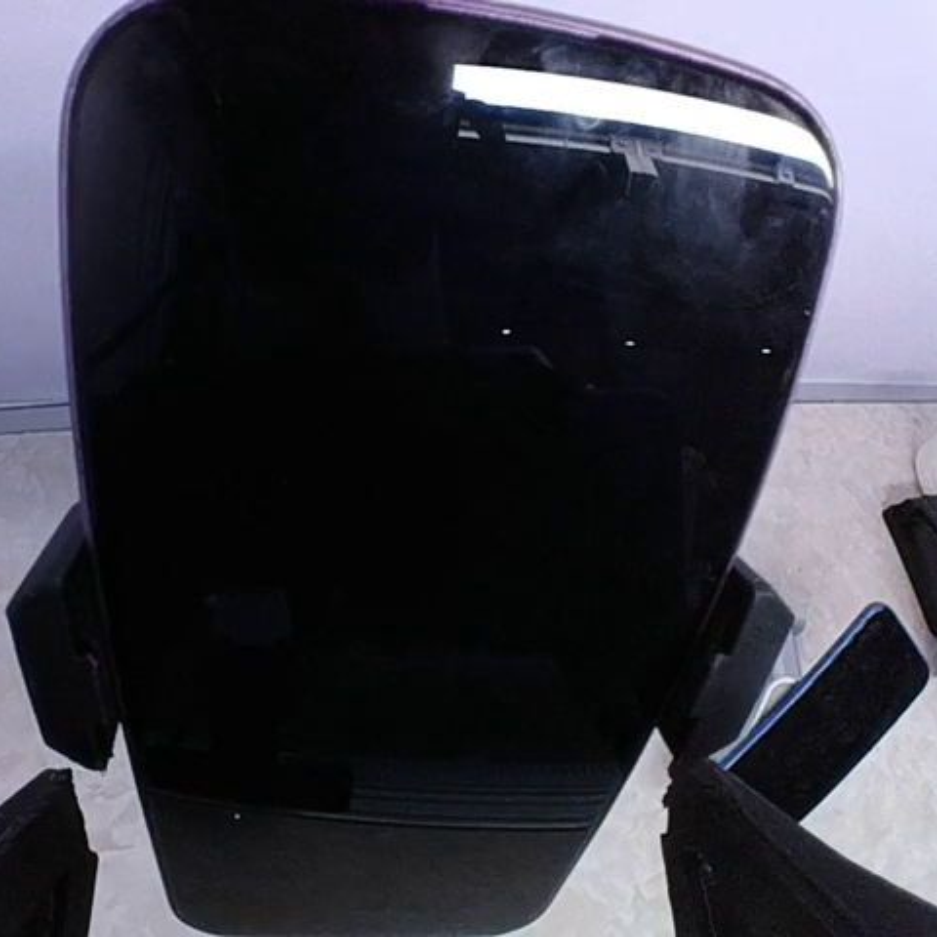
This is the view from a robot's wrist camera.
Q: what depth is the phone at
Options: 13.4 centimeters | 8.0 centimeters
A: 8.0 centimeters
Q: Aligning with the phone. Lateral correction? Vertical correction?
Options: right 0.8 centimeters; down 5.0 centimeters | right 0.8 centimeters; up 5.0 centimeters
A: right 0.8 centimeters; up 5.0 centimeters
